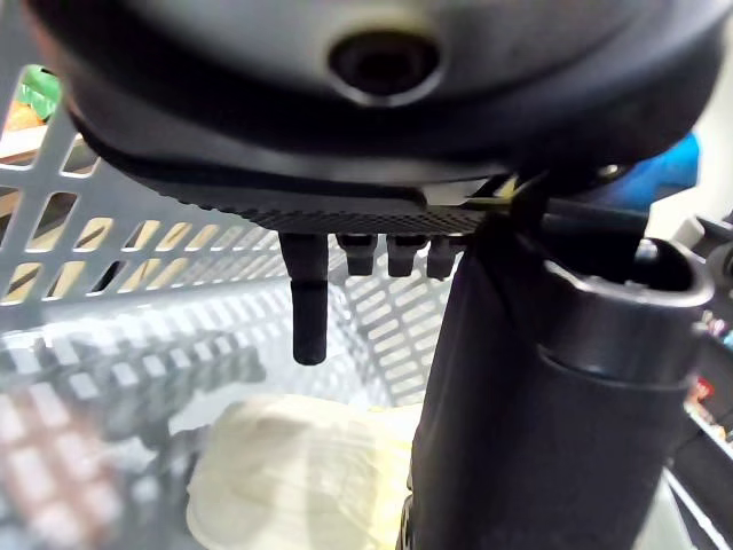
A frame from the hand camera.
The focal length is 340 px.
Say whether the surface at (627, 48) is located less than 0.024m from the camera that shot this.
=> Nope
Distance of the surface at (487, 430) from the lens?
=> About 0.053m
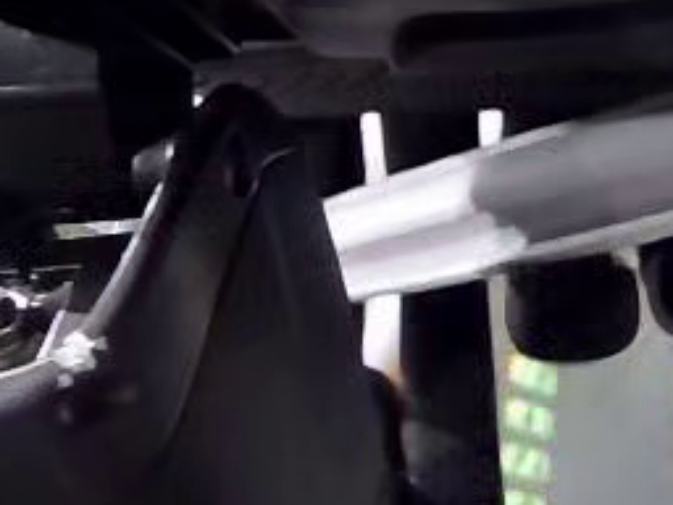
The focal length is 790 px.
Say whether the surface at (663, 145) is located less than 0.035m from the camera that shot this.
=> Nope
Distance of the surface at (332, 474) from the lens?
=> About 0.078m
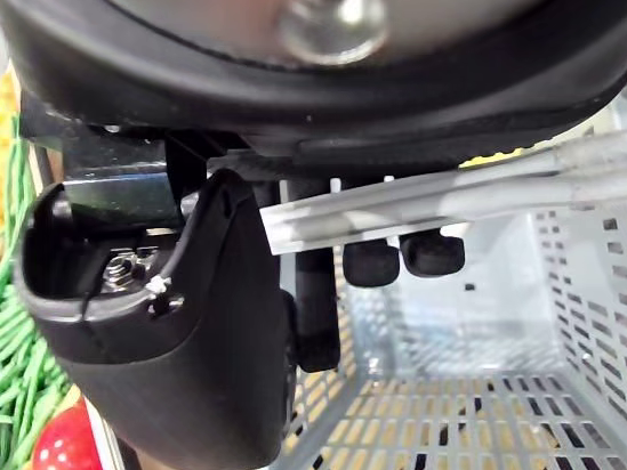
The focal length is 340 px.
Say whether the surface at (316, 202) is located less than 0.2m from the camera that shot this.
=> Yep
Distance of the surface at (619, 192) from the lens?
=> About 0.088m
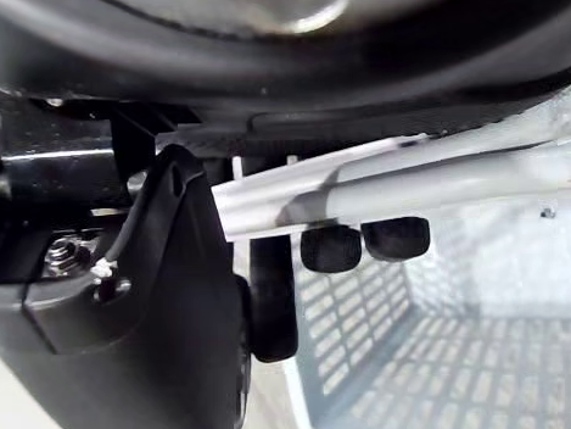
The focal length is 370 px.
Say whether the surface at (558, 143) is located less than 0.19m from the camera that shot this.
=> Yep
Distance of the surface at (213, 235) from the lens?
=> About 0.076m
